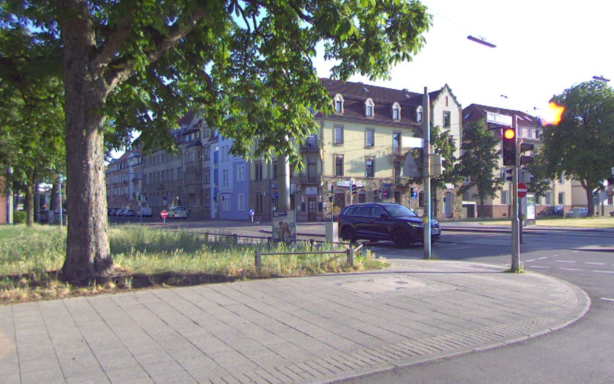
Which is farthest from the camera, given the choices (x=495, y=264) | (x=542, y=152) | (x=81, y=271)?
(x=542, y=152)

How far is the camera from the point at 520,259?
1330 cm

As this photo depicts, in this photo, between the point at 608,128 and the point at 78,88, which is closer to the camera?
the point at 78,88

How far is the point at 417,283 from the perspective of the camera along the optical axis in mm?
8270

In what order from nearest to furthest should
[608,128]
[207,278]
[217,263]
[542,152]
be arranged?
[207,278], [217,263], [608,128], [542,152]

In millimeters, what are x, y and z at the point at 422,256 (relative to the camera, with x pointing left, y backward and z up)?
(-3083, -13095, -1669)

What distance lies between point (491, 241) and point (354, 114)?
4154cm

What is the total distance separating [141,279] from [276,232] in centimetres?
629

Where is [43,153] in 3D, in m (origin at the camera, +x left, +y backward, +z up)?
(6.75, -12.63, 0.95)

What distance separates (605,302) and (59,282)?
26.4ft

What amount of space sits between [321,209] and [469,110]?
34387 mm

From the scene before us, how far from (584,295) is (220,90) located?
8.92 meters

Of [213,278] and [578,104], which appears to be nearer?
[213,278]

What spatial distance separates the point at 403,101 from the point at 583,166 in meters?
22.5

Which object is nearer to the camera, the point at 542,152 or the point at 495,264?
the point at 495,264

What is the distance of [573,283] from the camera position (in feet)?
29.5

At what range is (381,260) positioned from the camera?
1109cm

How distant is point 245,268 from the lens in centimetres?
889

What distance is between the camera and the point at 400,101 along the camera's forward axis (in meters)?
64.3

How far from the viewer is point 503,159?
10790 millimetres

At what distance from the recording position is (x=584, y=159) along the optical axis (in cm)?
5618

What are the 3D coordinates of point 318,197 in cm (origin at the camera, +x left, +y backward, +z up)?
(-132, -5558, -59)

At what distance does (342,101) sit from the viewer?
58497 mm
